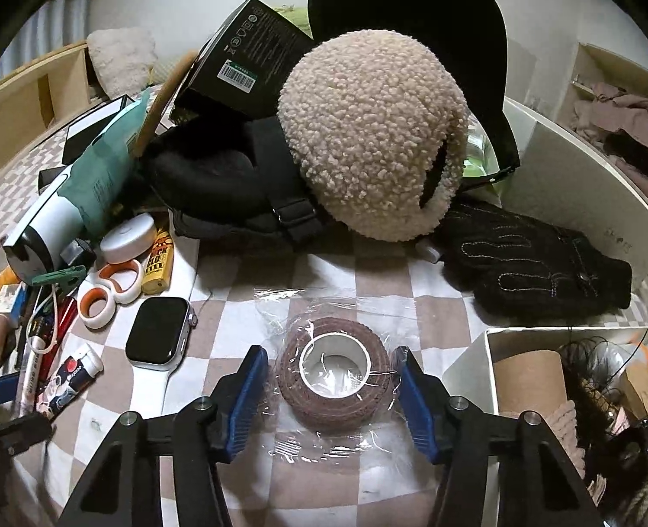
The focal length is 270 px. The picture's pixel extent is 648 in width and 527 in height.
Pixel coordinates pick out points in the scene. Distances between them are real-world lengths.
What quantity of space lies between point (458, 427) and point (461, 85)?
26.7cm

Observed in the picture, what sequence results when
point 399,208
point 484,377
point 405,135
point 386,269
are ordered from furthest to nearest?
point 386,269, point 399,208, point 405,135, point 484,377

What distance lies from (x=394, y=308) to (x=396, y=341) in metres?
0.022

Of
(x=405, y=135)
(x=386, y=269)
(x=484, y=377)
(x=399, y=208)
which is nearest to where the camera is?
(x=484, y=377)

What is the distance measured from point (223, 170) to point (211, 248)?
0.059 m

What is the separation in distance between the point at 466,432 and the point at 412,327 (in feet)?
0.301

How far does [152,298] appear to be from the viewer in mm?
136

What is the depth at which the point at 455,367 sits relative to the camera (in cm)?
11.6

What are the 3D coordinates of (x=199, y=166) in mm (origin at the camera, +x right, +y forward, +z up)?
(-76, 143, 60)

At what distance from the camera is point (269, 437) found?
9.9 cm

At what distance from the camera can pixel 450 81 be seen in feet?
0.393

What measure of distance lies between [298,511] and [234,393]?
6.2 centimetres

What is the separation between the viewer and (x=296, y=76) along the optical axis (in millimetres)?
139

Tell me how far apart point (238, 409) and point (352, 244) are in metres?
0.142

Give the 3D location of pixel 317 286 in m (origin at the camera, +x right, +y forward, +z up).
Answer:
(-0.004, 0.162, -0.014)

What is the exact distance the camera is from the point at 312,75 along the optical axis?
5.21 inches

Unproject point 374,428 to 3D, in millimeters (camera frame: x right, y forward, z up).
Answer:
(23, 104, -75)

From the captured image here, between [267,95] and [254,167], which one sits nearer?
[254,167]

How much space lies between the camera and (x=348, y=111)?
0.126m

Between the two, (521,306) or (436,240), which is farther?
(436,240)

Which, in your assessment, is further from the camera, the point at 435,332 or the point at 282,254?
the point at 282,254

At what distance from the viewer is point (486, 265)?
0.507 feet

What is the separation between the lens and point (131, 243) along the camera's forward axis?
158mm
